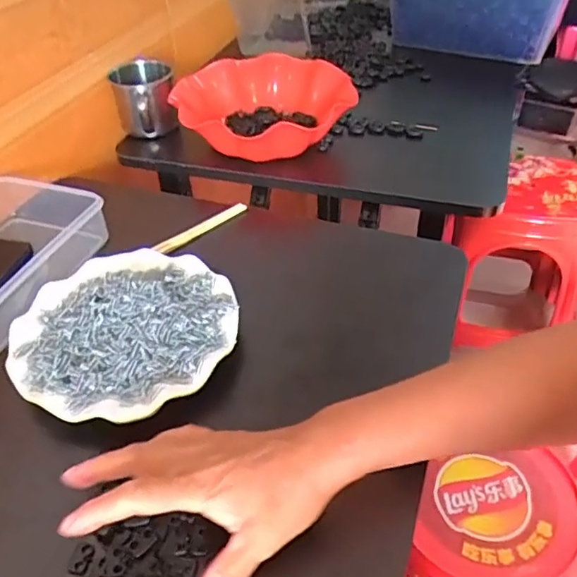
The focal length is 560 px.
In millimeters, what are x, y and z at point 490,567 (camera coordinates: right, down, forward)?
(260, 359, 727)

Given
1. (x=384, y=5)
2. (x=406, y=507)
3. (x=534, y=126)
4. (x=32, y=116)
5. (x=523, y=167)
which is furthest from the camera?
(x=534, y=126)

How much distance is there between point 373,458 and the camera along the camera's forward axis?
1.137 feet

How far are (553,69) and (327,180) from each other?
141.2 centimetres

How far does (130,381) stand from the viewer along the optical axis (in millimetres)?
429

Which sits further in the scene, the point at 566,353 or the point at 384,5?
the point at 384,5

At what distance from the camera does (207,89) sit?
76.4 centimetres

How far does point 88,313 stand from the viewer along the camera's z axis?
1.548ft

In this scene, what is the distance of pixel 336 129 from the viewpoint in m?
0.757

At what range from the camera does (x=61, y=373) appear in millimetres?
433

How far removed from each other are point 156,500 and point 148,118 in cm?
54.3

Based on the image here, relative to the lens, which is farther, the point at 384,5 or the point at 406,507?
the point at 384,5

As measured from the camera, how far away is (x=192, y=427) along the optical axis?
1.297ft

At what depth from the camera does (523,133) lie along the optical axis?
216.0 centimetres

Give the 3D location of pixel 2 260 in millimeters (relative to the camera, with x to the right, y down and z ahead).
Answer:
(-293, -29, 578)

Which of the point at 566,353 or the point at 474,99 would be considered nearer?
the point at 566,353

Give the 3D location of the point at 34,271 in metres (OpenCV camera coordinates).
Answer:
(-0.237, -0.016, 0.528)

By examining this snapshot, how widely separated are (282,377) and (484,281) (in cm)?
137.0

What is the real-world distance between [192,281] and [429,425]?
247 millimetres

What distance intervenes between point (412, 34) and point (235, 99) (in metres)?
0.390

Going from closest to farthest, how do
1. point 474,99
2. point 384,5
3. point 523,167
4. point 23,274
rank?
point 23,274 → point 474,99 → point 384,5 → point 523,167

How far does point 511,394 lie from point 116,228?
1.543 feet

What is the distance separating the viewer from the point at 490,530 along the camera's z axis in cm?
76.3
